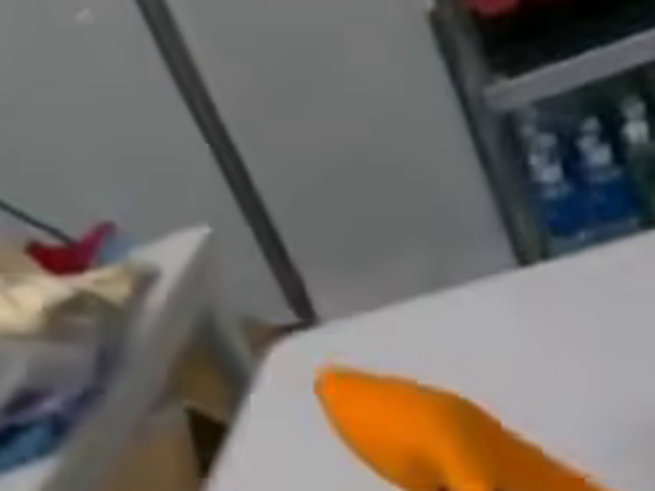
When point 259,63 and point 43,466 are compared by distance to the camera, the closer is point 43,466.
The 3D distance between point 606,63 and point 259,63 comes to 2.9 ft.
In the depth comparison of point 63,126 and point 606,63, the closer one is point 606,63.
Seen from the camera, point 6,50 lies at a depth of 6.5 ft.
